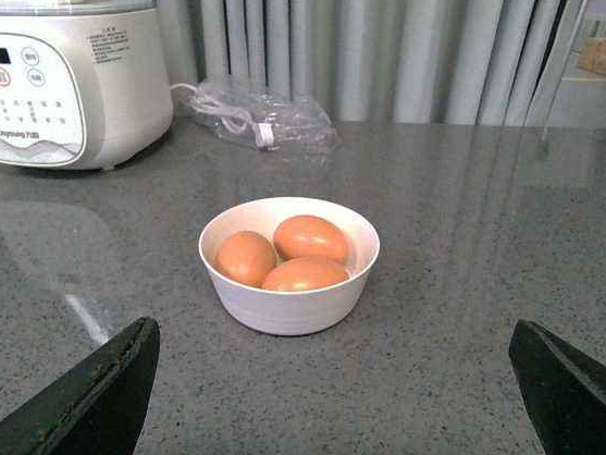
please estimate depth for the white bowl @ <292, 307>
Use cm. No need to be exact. 25 cm or so.
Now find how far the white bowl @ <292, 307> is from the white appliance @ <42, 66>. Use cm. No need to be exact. 35 cm
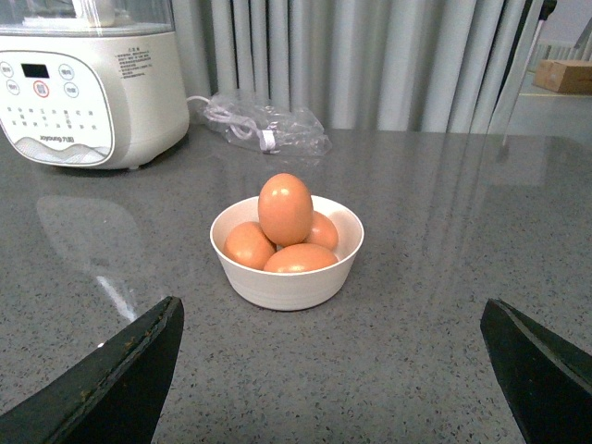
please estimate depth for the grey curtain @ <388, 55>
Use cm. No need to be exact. 64 cm or so.
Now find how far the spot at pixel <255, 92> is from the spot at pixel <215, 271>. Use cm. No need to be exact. 44 cm
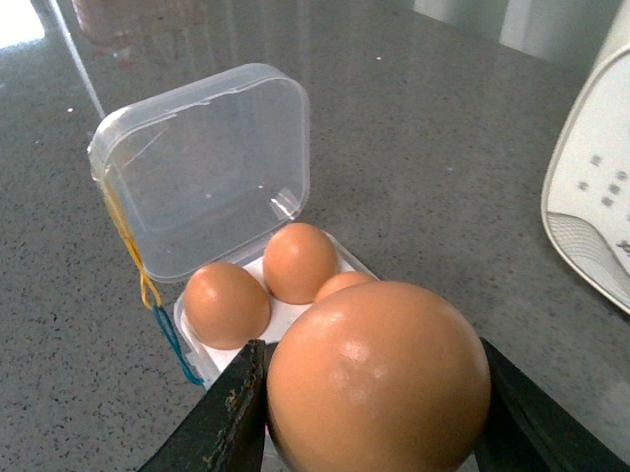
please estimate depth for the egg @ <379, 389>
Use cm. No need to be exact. 7 cm or so.
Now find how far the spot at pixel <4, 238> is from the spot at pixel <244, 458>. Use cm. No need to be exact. 35 cm
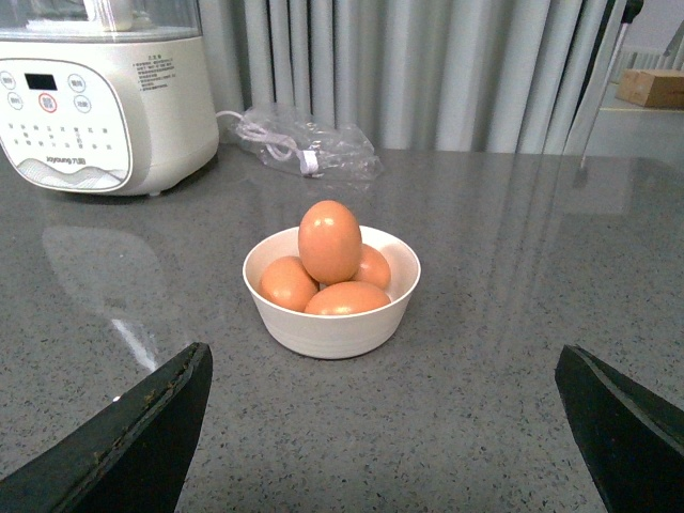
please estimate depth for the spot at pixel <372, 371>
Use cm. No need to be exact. 27 cm or so.
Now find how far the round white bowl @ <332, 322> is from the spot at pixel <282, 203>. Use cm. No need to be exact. 28 cm
